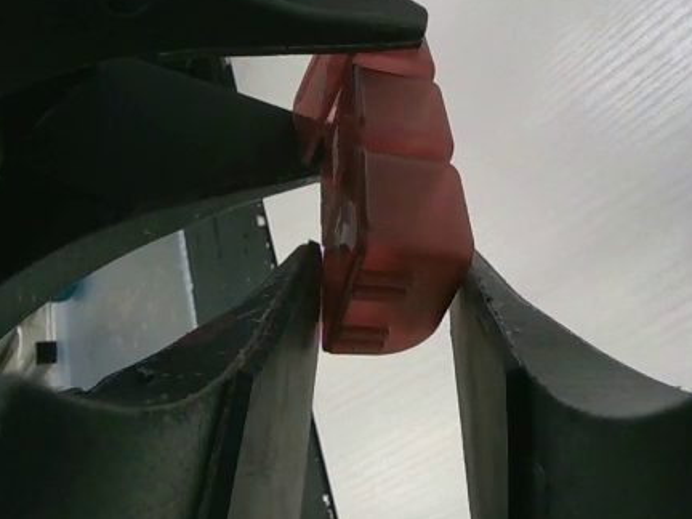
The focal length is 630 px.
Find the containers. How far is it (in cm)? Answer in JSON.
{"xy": [404, 183], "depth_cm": 12.0}
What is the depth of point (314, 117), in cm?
16.0
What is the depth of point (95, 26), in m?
0.10
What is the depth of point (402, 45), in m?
0.15
